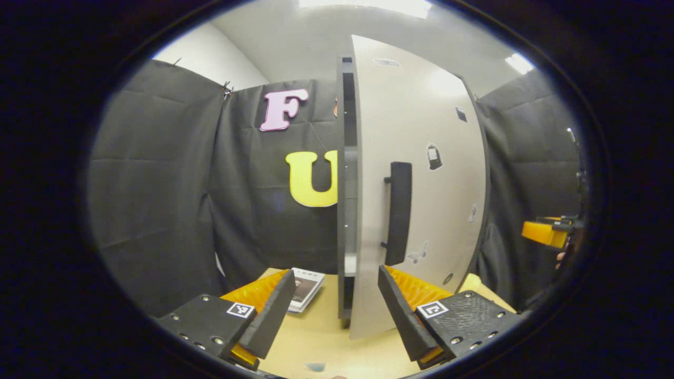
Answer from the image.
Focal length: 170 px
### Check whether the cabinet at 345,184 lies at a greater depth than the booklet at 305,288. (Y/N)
N

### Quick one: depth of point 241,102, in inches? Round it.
34

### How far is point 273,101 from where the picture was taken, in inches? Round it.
35

